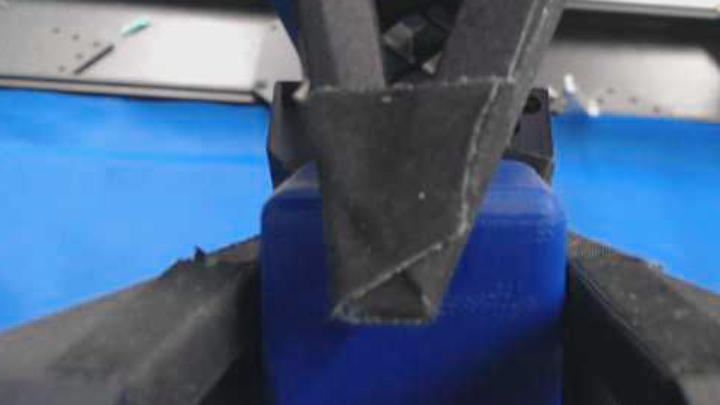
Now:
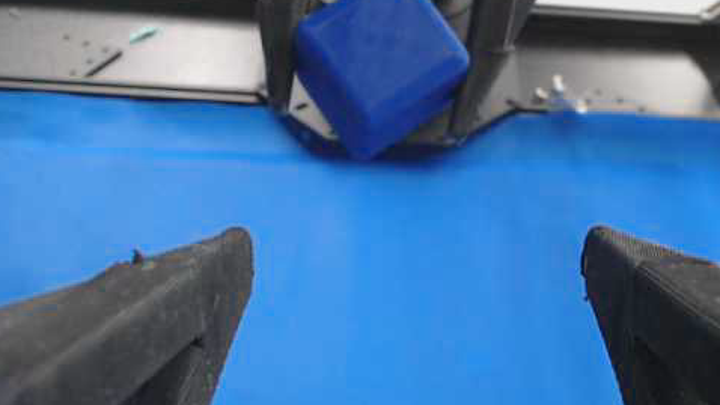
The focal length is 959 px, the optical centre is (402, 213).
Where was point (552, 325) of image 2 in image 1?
hidden
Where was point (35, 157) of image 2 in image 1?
[21, 160]
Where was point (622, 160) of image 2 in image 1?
[636, 165]
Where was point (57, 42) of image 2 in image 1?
[46, 36]
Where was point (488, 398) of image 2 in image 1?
out of view
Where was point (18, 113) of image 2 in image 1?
[4, 113]
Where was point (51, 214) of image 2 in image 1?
[37, 222]
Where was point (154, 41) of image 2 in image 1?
[146, 34]
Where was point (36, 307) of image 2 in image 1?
on the gripper
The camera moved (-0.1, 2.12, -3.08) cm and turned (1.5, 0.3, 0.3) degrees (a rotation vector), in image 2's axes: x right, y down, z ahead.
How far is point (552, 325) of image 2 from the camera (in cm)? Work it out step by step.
In image 1: hidden, so can't triangulate
Depth ≈ 58.2 cm
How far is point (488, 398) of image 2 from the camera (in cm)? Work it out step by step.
In image 1: out of view, so can't triangulate
Depth ≈ 53.8 cm
